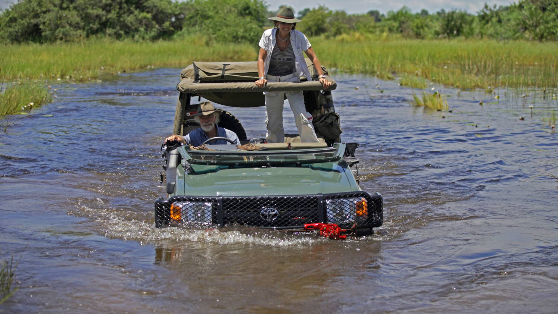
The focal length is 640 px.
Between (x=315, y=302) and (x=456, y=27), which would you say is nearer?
(x=315, y=302)

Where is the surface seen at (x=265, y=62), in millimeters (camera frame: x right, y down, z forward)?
(-150, -1069, 7212)

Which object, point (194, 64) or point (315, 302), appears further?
point (194, 64)

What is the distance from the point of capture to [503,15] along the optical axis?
4607 centimetres

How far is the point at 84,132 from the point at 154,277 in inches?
321

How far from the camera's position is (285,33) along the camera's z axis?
23.4 feet

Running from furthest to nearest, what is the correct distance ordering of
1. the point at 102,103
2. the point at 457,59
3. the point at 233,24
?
the point at 233,24 > the point at 457,59 > the point at 102,103

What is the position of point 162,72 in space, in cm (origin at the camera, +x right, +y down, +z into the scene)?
(-479, -348, 2626)

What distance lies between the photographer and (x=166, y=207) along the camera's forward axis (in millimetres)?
5333

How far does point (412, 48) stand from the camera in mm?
28321

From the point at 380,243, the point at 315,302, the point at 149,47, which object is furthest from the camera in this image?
the point at 149,47

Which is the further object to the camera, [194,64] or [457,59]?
[457,59]

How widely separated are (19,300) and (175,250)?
1.42 metres

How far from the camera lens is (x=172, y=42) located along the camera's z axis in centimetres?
3548

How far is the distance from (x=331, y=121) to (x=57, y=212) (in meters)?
3.18

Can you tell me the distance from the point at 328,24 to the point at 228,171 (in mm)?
59780

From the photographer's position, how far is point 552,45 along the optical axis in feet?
81.1

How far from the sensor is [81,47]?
28048 millimetres

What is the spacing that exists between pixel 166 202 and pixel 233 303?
1.25m

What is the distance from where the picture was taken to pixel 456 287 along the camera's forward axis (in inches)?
191

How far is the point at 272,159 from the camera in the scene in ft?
19.8

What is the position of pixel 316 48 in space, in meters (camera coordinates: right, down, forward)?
(1.95, -5.74, 33.56)

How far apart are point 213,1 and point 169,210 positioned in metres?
41.7
